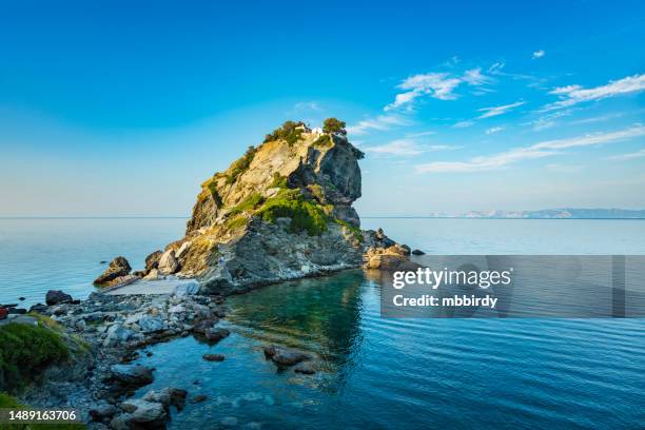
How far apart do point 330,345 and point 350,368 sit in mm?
5698

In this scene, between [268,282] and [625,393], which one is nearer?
[625,393]

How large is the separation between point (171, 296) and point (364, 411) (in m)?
37.8

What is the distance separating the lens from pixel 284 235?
78.6m

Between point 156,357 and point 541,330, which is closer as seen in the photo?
point 156,357

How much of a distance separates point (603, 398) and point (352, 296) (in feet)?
112

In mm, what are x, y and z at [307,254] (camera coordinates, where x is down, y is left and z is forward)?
(8948, 3460, 79562)

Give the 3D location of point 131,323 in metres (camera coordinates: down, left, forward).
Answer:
(11.01, 19.49, 35.81)

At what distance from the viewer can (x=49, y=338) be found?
2312 centimetres

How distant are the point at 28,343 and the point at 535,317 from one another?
46366mm

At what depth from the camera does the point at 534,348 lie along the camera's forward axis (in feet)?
99.6

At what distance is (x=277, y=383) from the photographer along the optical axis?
2428cm

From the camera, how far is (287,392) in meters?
23.0

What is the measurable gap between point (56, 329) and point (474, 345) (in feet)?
111

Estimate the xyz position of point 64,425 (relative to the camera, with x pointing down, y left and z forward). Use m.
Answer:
(9.91, 12.14, 16.56)

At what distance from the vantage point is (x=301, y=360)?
93.3ft

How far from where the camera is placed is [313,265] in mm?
77938

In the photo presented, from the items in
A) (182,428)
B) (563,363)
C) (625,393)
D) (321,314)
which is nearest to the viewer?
(182,428)

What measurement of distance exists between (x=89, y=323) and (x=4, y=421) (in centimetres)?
2739

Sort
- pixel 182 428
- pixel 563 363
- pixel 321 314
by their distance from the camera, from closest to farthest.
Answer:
pixel 182 428 < pixel 563 363 < pixel 321 314

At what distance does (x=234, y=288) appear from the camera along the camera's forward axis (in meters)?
57.0

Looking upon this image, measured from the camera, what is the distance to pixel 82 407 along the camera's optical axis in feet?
66.6

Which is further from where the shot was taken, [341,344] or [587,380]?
[341,344]
